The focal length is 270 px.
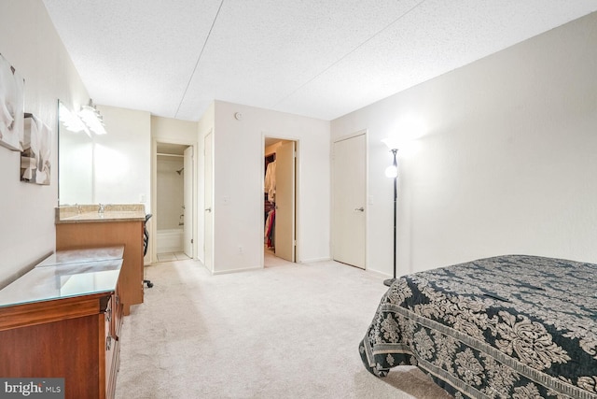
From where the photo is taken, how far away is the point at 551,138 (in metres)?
2.25

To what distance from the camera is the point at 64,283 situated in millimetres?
1333

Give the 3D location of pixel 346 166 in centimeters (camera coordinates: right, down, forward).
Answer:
(79, -54, 445)

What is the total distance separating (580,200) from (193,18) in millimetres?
3302

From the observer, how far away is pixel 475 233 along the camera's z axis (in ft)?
9.01

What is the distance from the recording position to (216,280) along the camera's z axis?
3576mm

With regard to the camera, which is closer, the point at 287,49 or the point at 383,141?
the point at 287,49

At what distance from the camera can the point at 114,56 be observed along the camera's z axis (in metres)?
2.63

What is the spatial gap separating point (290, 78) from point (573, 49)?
250 cm

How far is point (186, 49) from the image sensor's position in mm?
2529

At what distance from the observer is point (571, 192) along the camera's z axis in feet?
7.02

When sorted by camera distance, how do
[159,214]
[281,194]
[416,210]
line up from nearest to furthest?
[416,210] < [281,194] < [159,214]

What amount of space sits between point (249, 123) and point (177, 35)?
6.05 feet

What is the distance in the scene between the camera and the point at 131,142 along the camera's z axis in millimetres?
4152

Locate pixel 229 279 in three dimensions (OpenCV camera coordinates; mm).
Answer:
(-927, 1070, 3613)

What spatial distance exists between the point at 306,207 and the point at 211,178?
63.3 inches

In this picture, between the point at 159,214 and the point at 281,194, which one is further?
the point at 159,214

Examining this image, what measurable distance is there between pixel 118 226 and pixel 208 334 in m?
1.29

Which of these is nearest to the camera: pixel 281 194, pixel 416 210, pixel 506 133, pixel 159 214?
pixel 506 133

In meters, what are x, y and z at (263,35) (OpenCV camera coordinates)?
(-0.30, -1.40, 2.31)

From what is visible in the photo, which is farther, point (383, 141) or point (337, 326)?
point (383, 141)

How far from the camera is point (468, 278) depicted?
4.88 ft

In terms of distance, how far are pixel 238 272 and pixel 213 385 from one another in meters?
2.41
